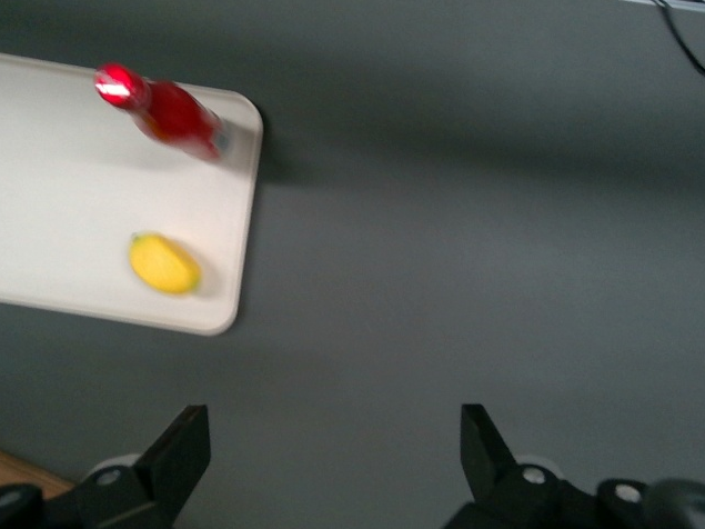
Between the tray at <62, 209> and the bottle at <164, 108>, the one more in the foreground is the bottle.
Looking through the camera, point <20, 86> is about 18.6 inches away.
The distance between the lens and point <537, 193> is 18.9 inches.
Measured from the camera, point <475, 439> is 4.4 inches away.
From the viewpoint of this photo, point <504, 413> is 19.8 inches away.
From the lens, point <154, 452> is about 4.4 inches away.
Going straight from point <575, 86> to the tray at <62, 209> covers 23.4 inches.
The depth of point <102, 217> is 19.1 inches.
